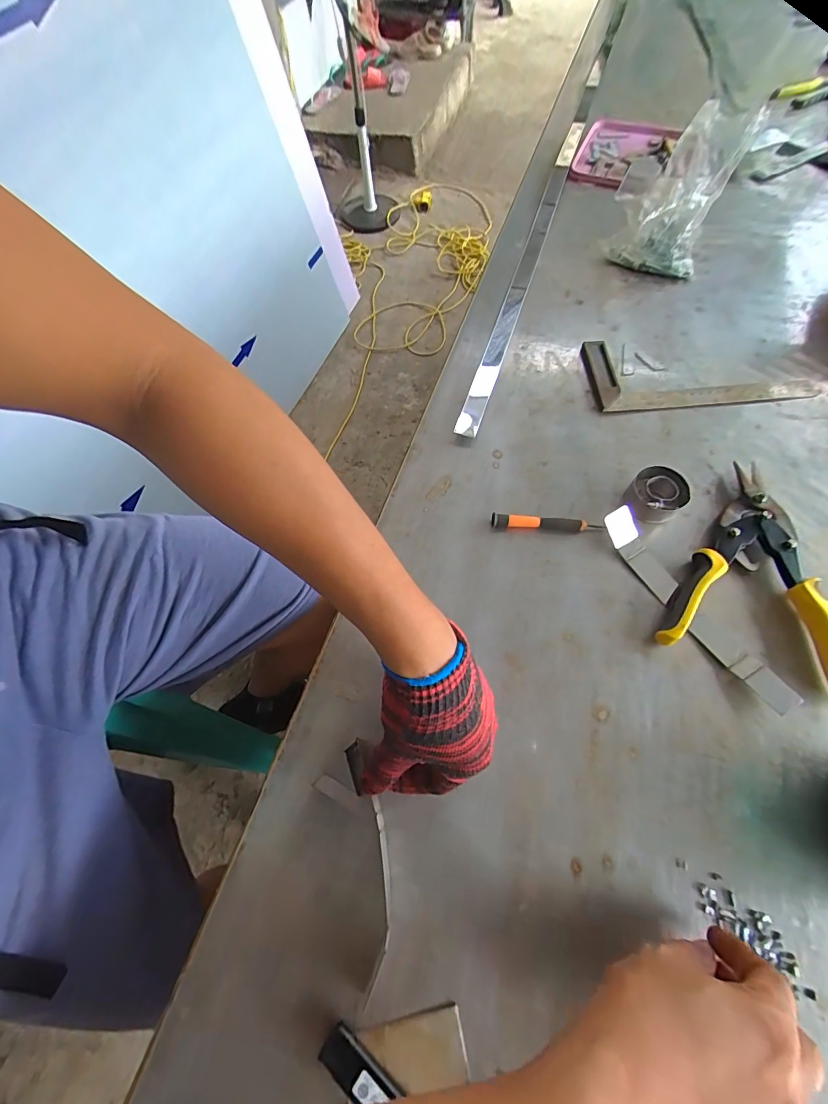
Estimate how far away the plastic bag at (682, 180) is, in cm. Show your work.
Opposite edges: (717, 99), (635, 271)
Real size ≈ 28.2 cm
Apparent size = √((717 − 635)² + (271 − 99)²) = 191 px
Focal length ≈ 430 px
Depth = focal length × real size / apparent size = 430 × 28.2 / 191 = 63.5 cm
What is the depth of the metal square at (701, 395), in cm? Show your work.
Opposite edges: (589, 385), (822, 386)
Real size ≈ 29.0 cm
Apparent size = √((822 − 589)² + (386 − 385)²) = 233 px
Depth = focal length × real size / apparent size = 430 × 29.0 / 233 = 53.5 cm
